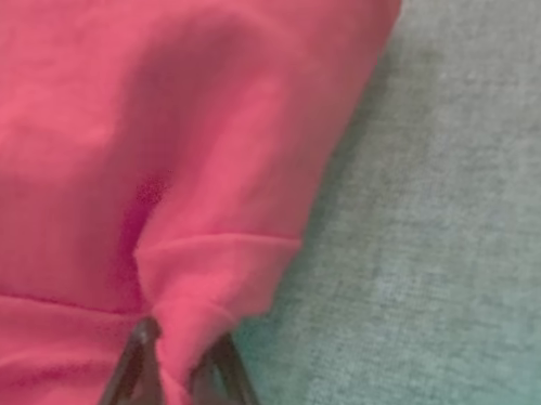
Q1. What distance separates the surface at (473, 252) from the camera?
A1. Roughly 10.4cm from the viewpoint.

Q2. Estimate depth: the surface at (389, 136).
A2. The camera is 12.3cm from the surface at (389, 136).

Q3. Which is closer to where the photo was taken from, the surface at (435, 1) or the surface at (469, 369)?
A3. The surface at (469, 369) is nearer the lens.

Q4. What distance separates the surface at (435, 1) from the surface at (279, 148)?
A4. Somewhere around 8.0cm.

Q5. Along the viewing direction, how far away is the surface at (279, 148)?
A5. The surface at (279, 148) sits about 8.8cm away.

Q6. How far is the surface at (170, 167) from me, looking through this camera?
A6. Around 8.9cm.

